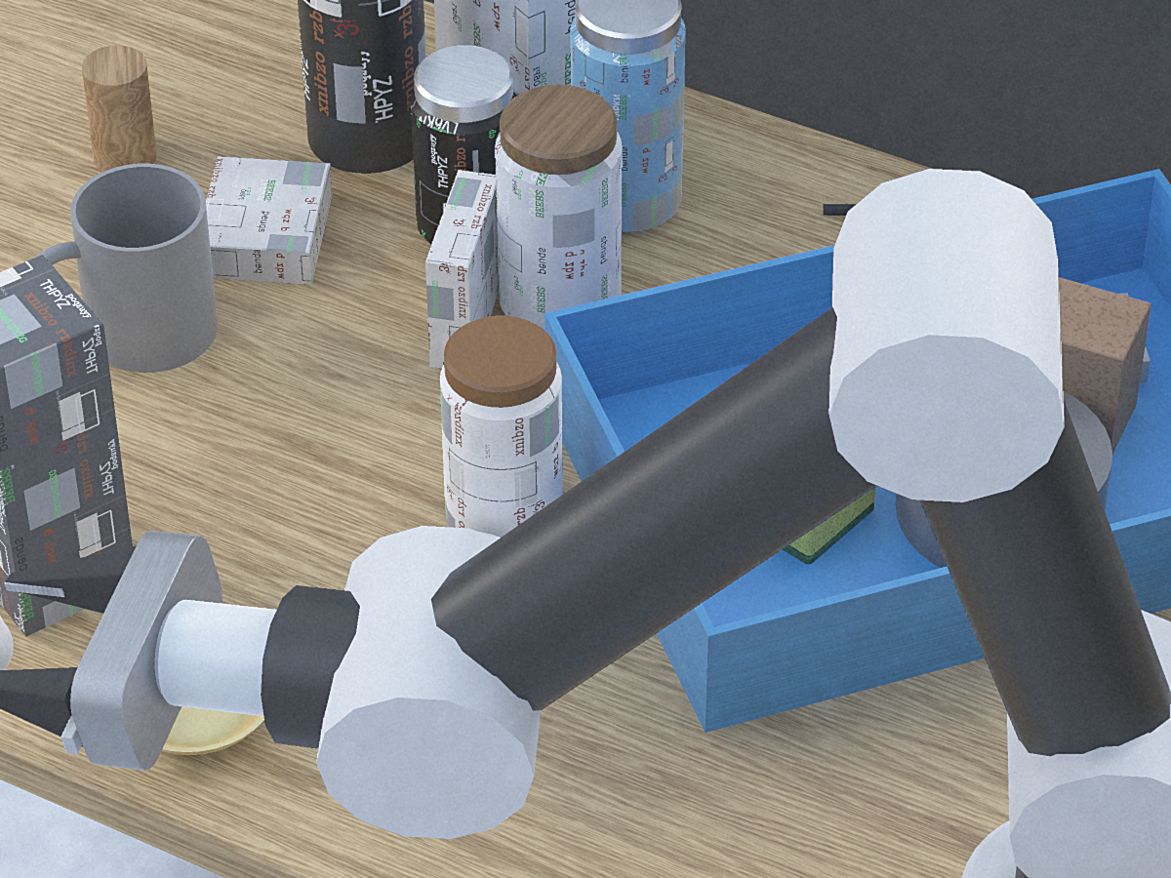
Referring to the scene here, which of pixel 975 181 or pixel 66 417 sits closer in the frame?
pixel 975 181

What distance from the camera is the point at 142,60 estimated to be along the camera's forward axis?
215.5 centimetres

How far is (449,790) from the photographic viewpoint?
5.134ft

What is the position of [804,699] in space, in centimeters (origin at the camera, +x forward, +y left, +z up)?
(187.3, -11.6, -13.8)

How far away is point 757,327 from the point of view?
2045 millimetres

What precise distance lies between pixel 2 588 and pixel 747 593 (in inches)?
15.89

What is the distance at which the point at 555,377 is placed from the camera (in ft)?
6.230

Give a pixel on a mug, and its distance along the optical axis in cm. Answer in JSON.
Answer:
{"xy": [144, 264], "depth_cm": 200.4}

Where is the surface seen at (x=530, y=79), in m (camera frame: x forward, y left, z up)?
(2.154, 0.034, 0.219)

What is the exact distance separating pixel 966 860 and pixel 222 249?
60.4 centimetres

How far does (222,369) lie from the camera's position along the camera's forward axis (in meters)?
2.064

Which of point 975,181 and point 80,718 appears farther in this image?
point 80,718

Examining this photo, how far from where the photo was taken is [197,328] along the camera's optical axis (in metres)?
2.058

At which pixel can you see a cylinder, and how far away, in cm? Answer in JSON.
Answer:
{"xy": [119, 107], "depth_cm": 215.0}

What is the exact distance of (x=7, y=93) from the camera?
2248mm

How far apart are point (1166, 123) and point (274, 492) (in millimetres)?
748

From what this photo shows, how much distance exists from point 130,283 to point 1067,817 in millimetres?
673

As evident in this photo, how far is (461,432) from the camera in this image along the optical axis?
1896 millimetres

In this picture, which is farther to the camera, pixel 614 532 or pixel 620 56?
pixel 620 56
